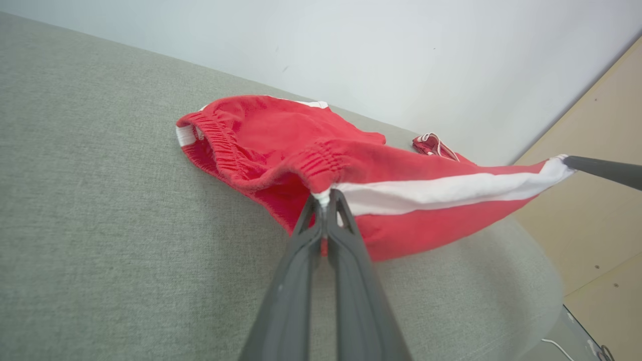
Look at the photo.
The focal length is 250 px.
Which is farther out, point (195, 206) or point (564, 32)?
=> point (564, 32)
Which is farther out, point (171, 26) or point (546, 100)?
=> point (546, 100)
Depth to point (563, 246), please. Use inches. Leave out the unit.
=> 38.7
